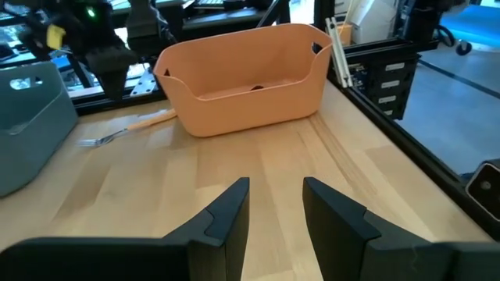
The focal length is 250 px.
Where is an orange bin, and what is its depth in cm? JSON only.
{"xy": [244, 78], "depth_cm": 53.5}
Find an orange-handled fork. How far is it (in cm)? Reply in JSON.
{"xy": [132, 126], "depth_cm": 48.1}
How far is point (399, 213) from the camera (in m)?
0.266
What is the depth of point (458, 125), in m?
1.650
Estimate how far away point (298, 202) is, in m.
0.294
